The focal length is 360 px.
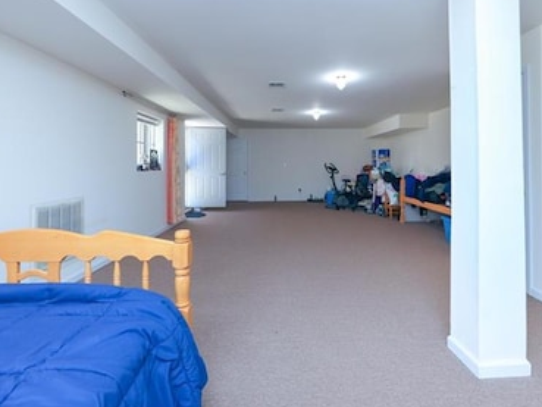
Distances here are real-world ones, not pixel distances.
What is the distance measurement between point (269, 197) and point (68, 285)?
934 centimetres

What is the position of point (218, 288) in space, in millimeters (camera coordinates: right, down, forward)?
(-455, 732, 3355)

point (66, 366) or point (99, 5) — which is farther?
point (99, 5)

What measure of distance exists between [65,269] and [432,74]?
4520 millimetres

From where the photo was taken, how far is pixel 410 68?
13.0 feet

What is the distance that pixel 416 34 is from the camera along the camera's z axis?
9.50 ft

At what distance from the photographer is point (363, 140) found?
10437 millimetres

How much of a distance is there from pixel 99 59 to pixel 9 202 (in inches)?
52.2

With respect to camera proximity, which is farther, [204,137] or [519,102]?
[204,137]

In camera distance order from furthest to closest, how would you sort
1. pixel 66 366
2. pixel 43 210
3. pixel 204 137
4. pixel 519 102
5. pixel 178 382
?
pixel 204 137 > pixel 43 210 > pixel 519 102 > pixel 178 382 > pixel 66 366

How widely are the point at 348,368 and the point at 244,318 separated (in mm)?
910

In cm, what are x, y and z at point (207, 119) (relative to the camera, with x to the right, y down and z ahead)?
(-122, -169, 707)

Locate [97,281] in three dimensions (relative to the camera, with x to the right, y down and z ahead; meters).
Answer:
(-1.57, 0.68, 3.51)

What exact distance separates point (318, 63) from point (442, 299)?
262 centimetres

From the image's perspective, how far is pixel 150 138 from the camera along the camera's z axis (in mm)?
5954

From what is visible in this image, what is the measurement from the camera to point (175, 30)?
2.89 metres

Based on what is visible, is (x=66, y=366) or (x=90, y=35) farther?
(x=90, y=35)

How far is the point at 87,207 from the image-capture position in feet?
12.5

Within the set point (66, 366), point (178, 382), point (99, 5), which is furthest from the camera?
point (99, 5)

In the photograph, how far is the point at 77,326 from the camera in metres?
1.21

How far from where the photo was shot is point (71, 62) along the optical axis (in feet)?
10.5

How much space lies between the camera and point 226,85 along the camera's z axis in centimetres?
497

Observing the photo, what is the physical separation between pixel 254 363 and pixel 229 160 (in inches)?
348
